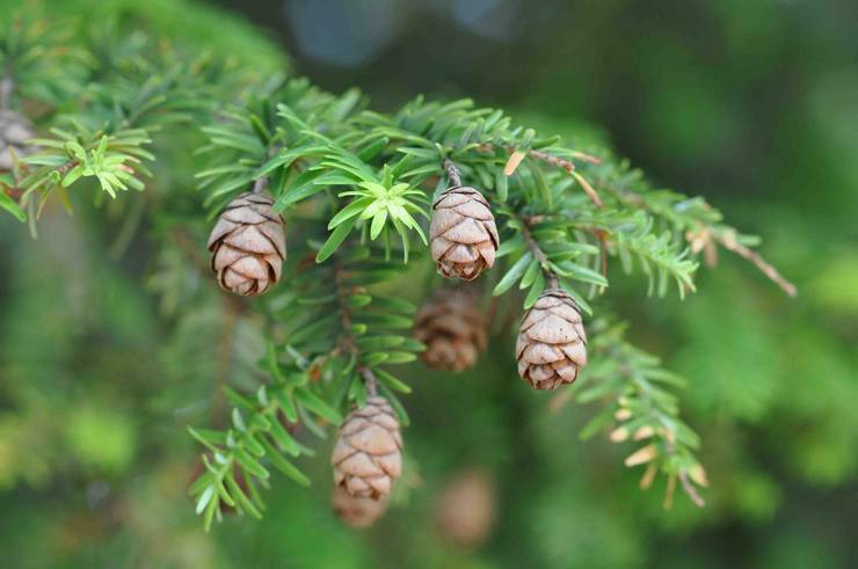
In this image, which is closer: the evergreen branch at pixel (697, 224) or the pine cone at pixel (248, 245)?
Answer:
The pine cone
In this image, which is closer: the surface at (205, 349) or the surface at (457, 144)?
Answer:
The surface at (457, 144)
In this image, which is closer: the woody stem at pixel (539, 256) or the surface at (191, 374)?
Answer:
The woody stem at pixel (539, 256)
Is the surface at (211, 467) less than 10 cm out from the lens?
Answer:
No
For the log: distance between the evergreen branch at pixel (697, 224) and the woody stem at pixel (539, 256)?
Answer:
5.2 cm
